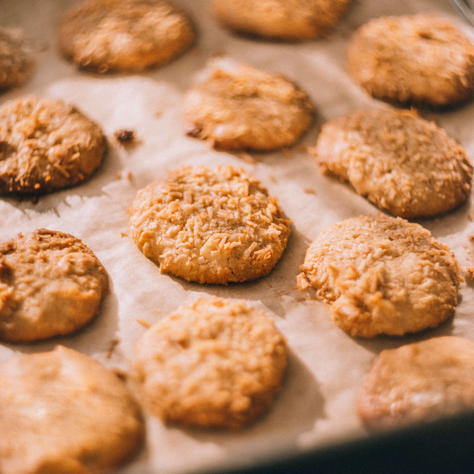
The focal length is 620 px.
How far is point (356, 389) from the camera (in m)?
0.221
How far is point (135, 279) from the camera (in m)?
0.247
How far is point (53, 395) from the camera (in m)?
0.209
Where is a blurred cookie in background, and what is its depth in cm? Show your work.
Pixel: (245, 107)
Edge pixels: (184, 99), (312, 118)
Apparent size = sqrt((312 - 184)^2 + (118 - 99)^2) = 129 px
True size: about 6.1 cm
Depth = focal length * true size / apparent size = 620 * 6.1 / 129 = 29.3 cm
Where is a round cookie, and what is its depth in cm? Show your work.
Pixel: (209, 224)
Edge pixels: (129, 212), (287, 237)
Apparent size = sqrt((287 - 129)^2 + (237 - 212)^2) = 160 px
True size: about 6.4 cm
Depth = focal length * true size / apparent size = 620 * 6.4 / 160 = 24.8 cm
